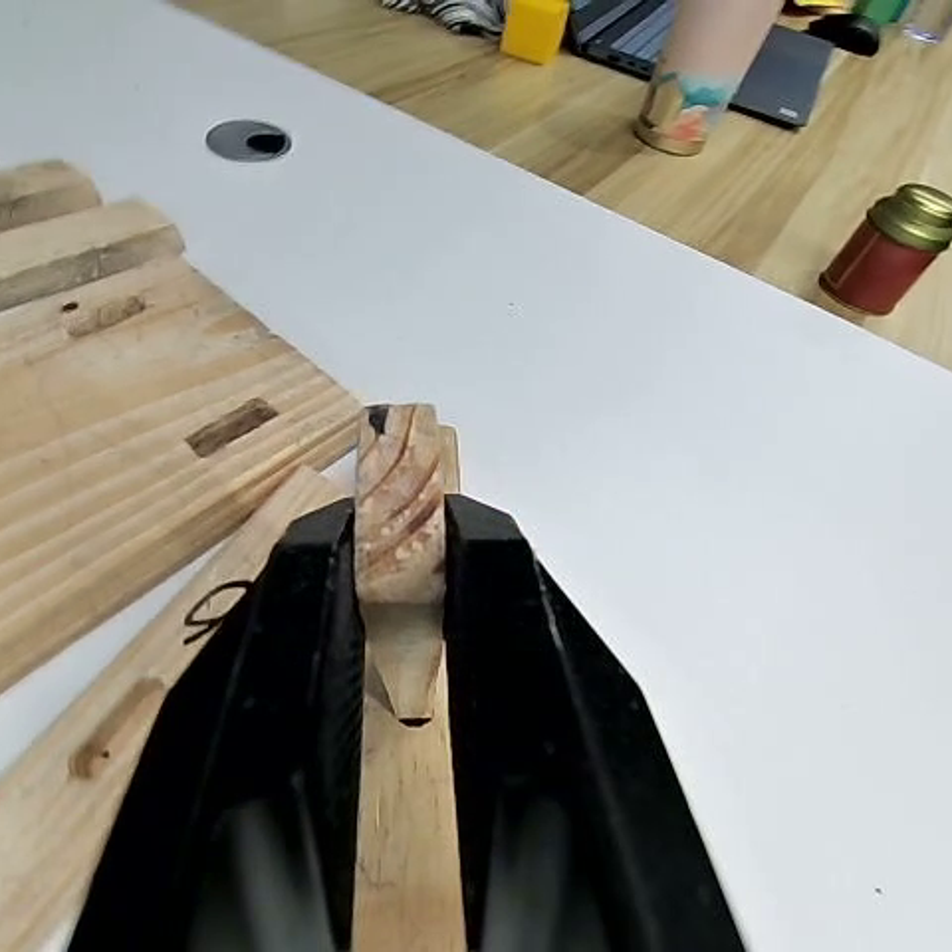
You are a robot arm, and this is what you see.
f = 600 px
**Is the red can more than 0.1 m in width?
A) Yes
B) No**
B) No

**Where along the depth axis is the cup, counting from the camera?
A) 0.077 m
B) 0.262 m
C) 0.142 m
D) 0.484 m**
D) 0.484 m

